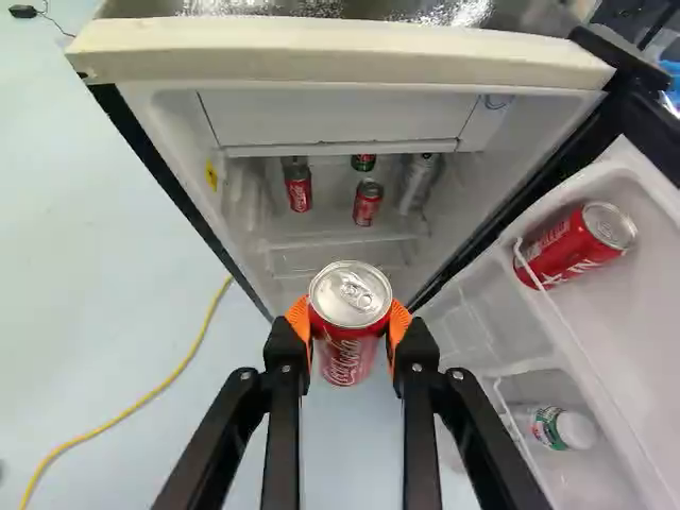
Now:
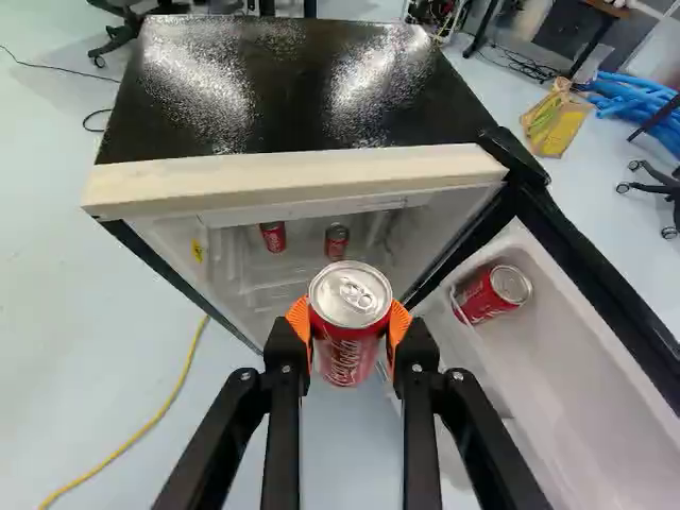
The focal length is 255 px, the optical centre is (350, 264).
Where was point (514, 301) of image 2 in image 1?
[617, 245]
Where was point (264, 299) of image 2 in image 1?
[283, 265]
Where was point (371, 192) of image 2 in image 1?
[435, 79]
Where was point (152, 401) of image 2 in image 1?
[163, 366]
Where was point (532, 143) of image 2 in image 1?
hidden
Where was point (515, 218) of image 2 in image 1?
[621, 138]
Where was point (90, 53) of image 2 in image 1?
hidden
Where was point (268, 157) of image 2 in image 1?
[303, 22]
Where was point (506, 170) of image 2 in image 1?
[610, 71]
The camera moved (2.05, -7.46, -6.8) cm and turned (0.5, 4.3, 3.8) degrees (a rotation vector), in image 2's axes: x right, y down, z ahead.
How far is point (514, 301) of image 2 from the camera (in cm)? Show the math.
Same point in image 1: (617, 245)
Lens distortion: small
With the camera's turn undone = (617, 245) rotated by (-0.5, -4.3, -3.8) degrees = (578, 233)
Disparity in y = 233 − 301 = -68 px
Pixels from centre = 233 − 264 = -31 px
Depth = (focal length × move down − pixels from centre × move ahead) / disparity = (255 × (-7.46) − (-31) × (-6.8)) / (-68) = (-1902.3 − 210.8) / (-68) = -2113.1 / (-68) = 31.1 cm
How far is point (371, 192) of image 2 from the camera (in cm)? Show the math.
Same point in image 1: (435, 79)
Lens distortion: small
With the camera's turn undone = (435, 79) rotated by (-0.5, -4.3, -3.8) degrees = (402, 82)
Disparity in y = 82 − 192 = -110 px
Pixels from centre = 82 − 264 = -182 px
Depth = (focal length × move down − pixels from centre × move ahead) / disparity = (255 × (-7.46) − (-182) × (-6.8)) / (-110) = (-1902.3 − 1237.6) / (-110) = -3139.9 / (-110) = 28.5 cm
